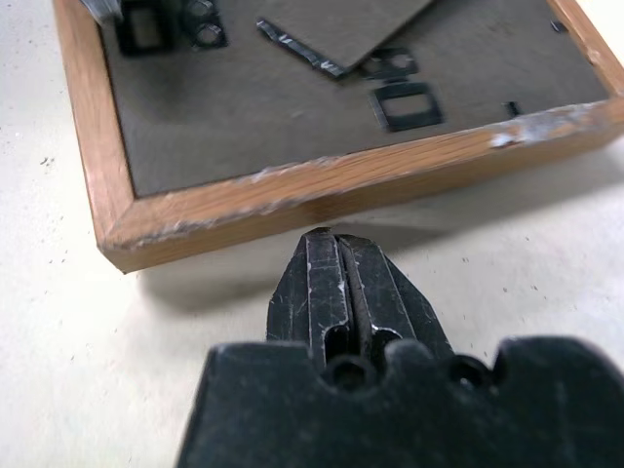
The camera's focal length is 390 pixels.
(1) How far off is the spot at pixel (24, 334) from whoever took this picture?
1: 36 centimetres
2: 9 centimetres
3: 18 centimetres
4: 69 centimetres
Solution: 2
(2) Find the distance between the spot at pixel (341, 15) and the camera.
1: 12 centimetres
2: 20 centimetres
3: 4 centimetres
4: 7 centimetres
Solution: 1
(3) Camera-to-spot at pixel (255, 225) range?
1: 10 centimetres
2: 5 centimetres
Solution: 1
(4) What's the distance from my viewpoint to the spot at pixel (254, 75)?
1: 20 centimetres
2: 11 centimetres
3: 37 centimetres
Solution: 2
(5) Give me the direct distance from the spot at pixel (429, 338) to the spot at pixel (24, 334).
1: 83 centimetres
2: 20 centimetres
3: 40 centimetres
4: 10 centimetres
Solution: 4
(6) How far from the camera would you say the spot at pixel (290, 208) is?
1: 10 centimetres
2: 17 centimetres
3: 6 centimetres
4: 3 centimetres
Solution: 1
